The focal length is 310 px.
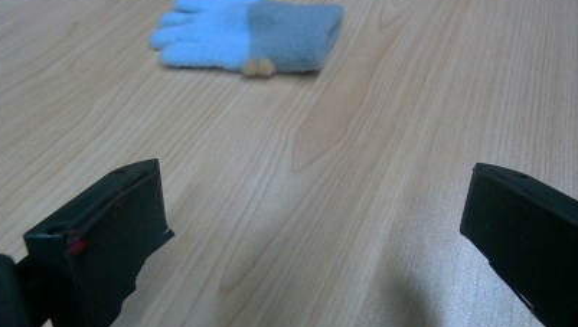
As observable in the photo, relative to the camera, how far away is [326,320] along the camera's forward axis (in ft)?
0.352

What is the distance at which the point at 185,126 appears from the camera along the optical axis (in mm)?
168

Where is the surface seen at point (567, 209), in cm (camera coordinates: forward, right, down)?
(6.4, 5.6, 0.9)

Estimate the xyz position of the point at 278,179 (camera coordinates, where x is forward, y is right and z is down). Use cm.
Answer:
(14.3, -0.5, 0.7)

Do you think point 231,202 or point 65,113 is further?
point 65,113

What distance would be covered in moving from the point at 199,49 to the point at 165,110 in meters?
0.046

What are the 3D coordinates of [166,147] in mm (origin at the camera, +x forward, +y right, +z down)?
(160, -63, -8)

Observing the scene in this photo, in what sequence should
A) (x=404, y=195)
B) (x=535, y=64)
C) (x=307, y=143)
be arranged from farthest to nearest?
(x=535, y=64) → (x=307, y=143) → (x=404, y=195)

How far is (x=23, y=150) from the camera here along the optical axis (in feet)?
0.543

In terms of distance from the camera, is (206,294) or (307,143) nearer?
(206,294)

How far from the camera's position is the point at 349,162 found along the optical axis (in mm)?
146

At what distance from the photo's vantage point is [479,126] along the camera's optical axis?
0.154m

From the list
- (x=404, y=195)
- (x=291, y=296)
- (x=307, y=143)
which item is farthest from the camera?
(x=307, y=143)

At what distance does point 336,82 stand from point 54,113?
168mm

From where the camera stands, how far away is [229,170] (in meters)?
0.148

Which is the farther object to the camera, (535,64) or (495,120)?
(535,64)

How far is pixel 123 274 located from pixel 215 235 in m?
0.059

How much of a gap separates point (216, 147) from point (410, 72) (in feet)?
0.384

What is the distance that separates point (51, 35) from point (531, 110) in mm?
323

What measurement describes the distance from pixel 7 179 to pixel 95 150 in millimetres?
44

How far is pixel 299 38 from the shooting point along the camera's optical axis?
0.590ft

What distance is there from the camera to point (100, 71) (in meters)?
0.204

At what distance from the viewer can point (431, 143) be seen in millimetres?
149
